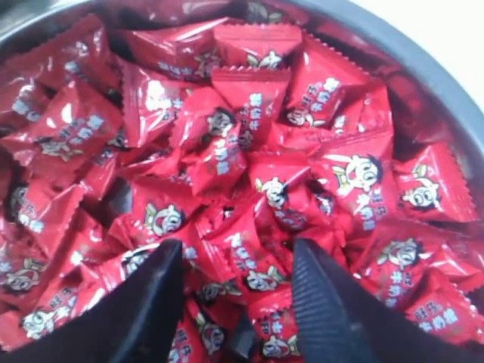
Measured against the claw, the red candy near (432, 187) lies right.
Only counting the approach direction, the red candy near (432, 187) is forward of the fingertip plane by 0.9 inches.
